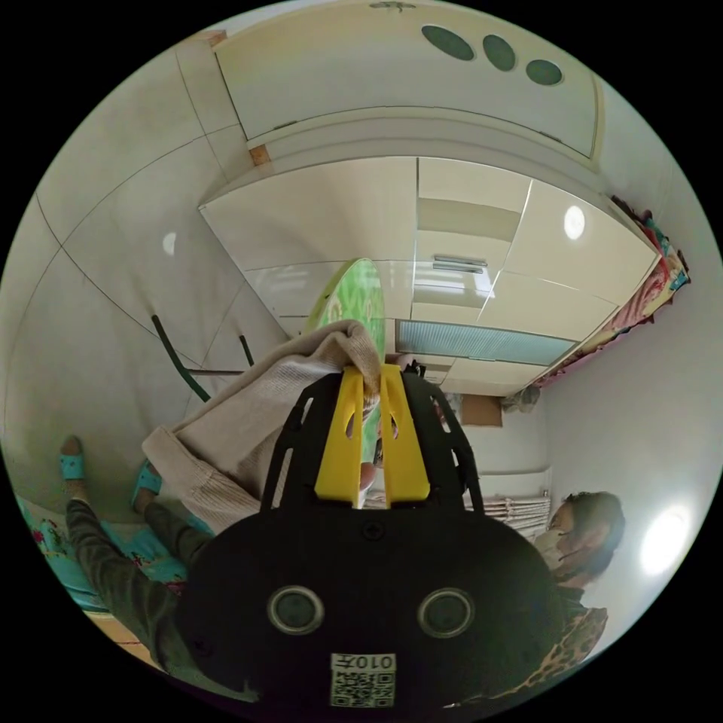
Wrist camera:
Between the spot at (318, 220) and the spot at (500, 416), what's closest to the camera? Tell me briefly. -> the spot at (318, 220)
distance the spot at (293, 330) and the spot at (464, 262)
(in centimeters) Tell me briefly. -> Close to 131.1 cm.
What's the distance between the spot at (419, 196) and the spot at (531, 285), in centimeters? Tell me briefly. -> 72.1 cm
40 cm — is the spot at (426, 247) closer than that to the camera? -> no
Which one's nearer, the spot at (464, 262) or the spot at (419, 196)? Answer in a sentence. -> The spot at (419, 196) is closer.
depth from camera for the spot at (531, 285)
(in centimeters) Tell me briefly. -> 83.2 cm from the camera.
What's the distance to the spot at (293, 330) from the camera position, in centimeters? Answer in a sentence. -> The spot at (293, 330) sits about 162.2 cm away.
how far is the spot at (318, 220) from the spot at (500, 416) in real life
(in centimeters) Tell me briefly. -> 298.3 cm or so.
